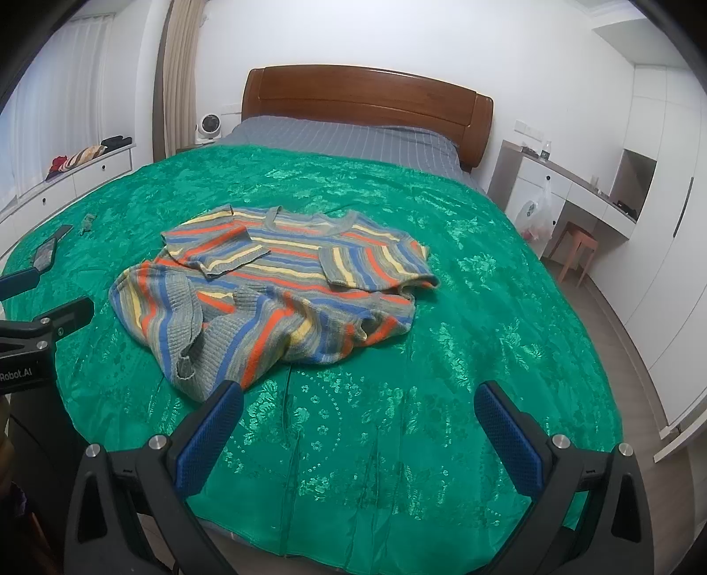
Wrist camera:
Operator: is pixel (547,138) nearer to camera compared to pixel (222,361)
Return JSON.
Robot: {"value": false}
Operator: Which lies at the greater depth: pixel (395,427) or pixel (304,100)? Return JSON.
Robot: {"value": "pixel (304,100)"}
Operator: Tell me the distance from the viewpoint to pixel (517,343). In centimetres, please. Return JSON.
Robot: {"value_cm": 32.2}
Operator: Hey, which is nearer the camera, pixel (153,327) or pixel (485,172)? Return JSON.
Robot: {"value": "pixel (153,327)"}
